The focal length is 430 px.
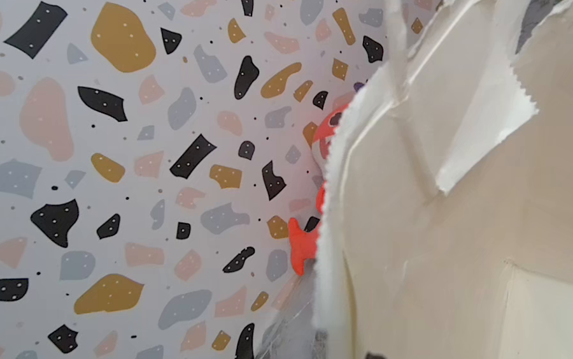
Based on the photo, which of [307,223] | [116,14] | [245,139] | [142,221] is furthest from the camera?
[307,223]

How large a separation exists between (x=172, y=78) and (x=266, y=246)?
22.8cm

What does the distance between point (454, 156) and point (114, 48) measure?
0.439 metres

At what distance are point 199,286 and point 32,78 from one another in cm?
27.3

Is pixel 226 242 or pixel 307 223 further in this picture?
pixel 307 223

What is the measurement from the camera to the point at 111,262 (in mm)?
508

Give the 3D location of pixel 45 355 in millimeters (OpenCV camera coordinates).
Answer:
(-234, 161, 496)

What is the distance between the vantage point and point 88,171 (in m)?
0.484

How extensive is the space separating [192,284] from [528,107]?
49.2 centimetres

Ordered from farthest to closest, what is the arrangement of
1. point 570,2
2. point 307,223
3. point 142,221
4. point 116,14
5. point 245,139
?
point 307,223, point 245,139, point 142,221, point 116,14, point 570,2

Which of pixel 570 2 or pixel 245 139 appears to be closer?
pixel 570 2

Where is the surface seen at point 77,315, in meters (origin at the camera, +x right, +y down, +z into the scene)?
(-0.209, 0.128, 0.502)

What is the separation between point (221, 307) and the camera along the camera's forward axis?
571 millimetres

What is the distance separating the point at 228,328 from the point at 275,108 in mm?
267

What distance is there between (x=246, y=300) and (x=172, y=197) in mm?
161

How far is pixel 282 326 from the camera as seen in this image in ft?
1.846

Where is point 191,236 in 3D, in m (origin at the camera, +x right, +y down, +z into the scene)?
(-0.106, 0.060, 0.541)

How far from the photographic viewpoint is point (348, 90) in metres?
0.602

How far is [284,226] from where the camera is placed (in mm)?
593

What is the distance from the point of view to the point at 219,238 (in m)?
0.555

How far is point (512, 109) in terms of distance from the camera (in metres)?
0.112

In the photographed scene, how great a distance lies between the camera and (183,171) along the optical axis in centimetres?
52.5

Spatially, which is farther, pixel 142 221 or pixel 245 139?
pixel 245 139
